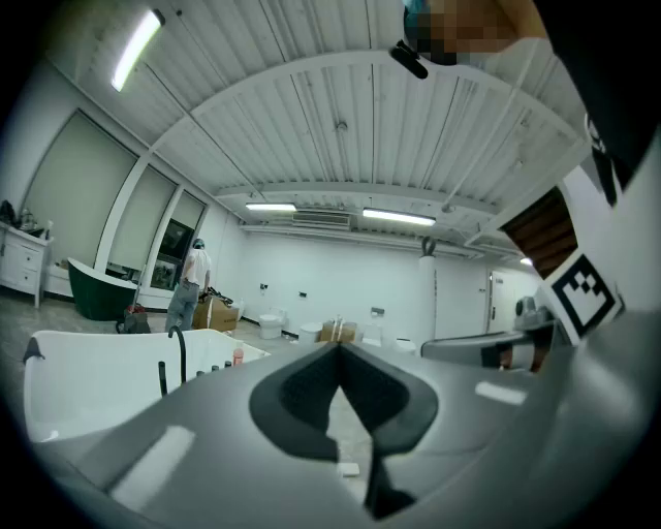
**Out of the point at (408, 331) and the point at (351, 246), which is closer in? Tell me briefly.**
The point at (408, 331) sits closer.

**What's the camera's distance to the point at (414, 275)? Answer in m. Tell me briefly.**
It's 3.02 m away.

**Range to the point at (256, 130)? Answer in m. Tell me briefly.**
About 1.35 m.

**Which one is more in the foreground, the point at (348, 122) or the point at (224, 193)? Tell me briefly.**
The point at (348, 122) is nearer the lens.

